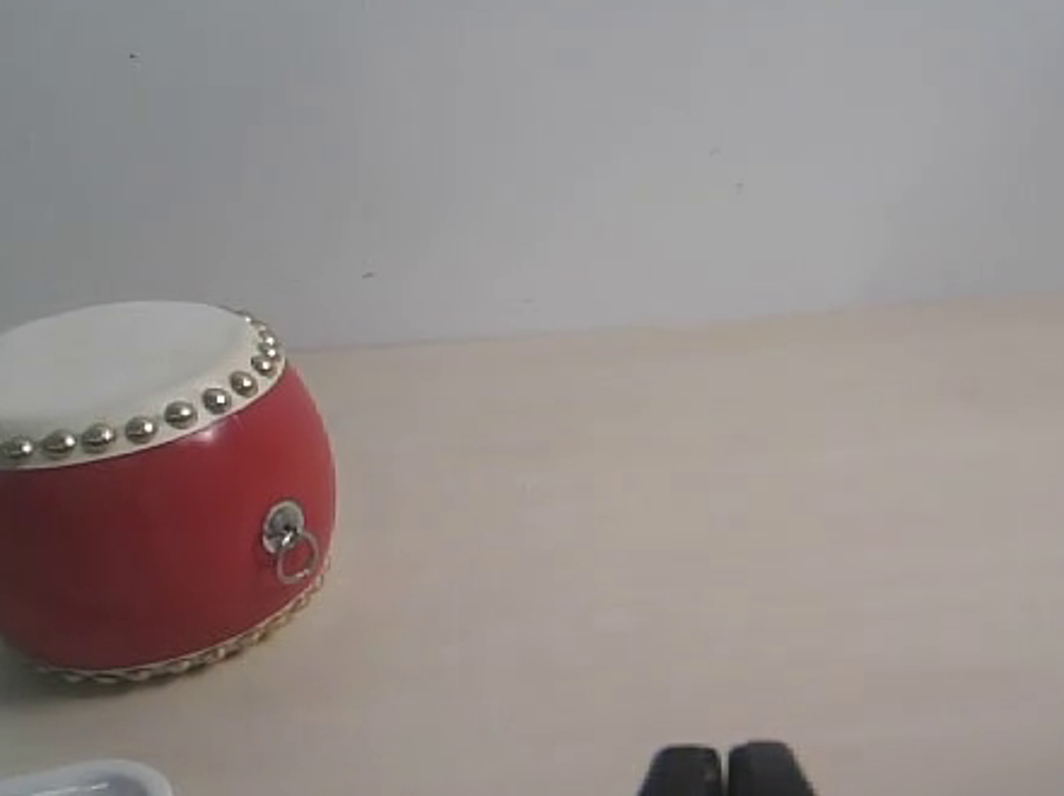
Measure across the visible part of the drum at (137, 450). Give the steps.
Real span ≈ 14.0 cm
Opposite edges: (137, 302), (137, 681)
Span in pixels = 681 - 302 = 379 px
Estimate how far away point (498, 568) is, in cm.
47.0
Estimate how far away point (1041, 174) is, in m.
0.646
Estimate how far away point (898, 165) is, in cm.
63.8
